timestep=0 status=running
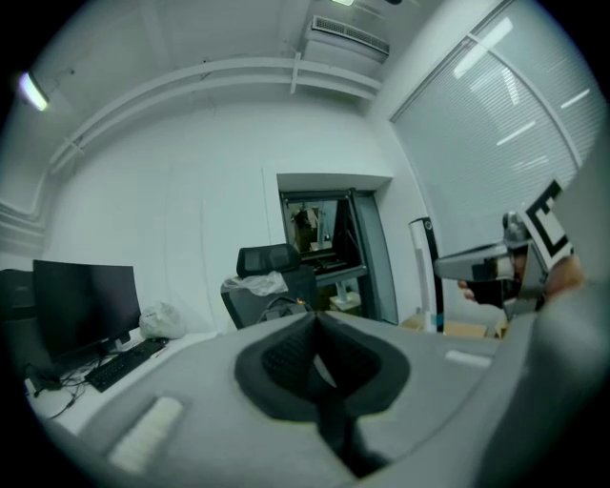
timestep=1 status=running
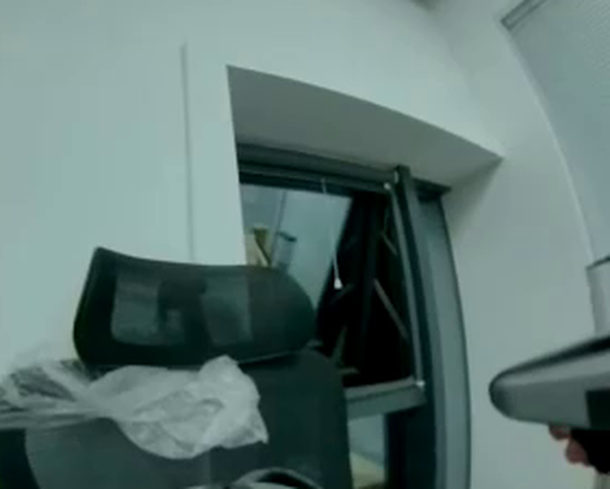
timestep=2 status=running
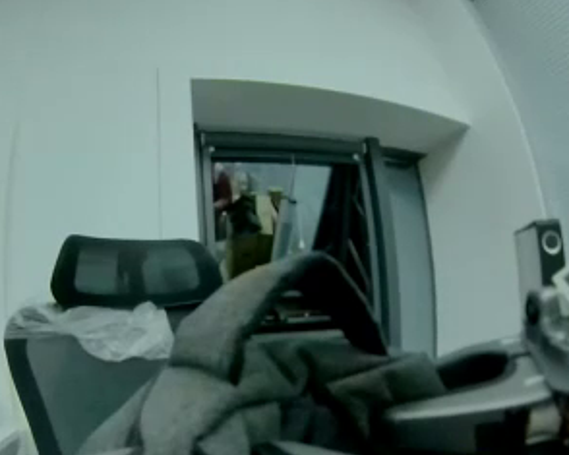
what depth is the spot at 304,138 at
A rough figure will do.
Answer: about 137 centimeters
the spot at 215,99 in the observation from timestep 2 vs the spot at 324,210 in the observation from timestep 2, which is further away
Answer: the spot at 324,210 in the observation from timestep 2
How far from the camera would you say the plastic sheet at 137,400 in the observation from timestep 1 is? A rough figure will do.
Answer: about 27 centimeters
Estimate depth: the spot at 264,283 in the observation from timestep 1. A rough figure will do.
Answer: about 52 centimeters
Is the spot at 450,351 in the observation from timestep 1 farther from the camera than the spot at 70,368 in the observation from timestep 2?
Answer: yep
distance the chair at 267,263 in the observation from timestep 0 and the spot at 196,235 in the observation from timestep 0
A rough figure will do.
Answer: about 62 centimeters
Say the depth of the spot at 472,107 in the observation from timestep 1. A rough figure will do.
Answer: about 150 centimeters
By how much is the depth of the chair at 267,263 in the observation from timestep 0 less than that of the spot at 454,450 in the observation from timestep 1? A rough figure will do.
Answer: 53 centimeters
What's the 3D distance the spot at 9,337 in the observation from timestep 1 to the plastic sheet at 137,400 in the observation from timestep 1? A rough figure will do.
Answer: about 37 centimeters
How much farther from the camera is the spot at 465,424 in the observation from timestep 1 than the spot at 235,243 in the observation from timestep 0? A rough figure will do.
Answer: 46 centimeters
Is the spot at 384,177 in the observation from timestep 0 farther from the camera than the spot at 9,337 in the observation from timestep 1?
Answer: yep
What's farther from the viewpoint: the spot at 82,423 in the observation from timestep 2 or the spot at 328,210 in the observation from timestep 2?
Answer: the spot at 328,210 in the observation from timestep 2
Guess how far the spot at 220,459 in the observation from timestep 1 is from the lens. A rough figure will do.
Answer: about 31 centimeters
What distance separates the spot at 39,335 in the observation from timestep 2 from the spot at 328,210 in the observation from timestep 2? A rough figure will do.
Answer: about 148 centimeters
